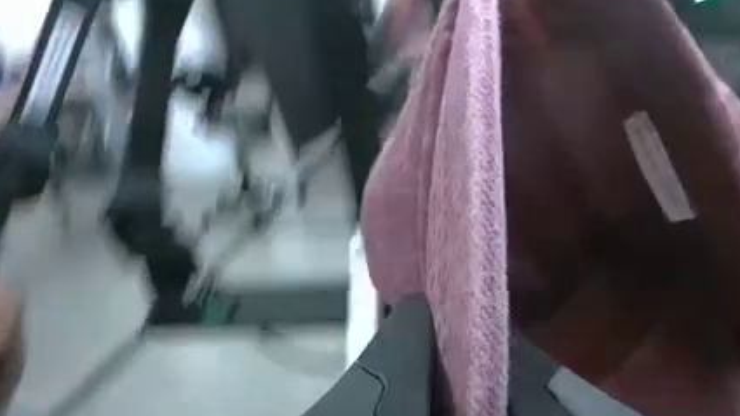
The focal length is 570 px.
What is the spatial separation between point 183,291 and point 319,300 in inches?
5.59

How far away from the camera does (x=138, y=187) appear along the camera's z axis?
55.1 cm

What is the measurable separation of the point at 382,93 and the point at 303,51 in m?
0.083

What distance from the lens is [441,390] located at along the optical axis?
0.082 metres

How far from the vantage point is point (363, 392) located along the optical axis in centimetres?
6.7

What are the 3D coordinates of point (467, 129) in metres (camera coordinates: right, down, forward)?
(0.014, -0.011, 0.083)

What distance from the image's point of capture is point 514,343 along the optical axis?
0.080 meters

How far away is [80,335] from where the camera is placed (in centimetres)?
225.3

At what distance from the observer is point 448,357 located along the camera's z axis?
0.081m

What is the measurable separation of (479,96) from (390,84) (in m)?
0.380

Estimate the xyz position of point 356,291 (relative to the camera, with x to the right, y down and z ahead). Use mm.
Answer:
(-11, 71, 481)

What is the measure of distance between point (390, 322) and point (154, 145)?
20.82 inches

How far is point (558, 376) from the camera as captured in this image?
0.070 metres

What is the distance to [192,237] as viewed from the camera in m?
0.592

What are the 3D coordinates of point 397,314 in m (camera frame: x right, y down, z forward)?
(0.005, 0.018, 0.094)

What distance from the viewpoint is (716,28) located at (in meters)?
0.375
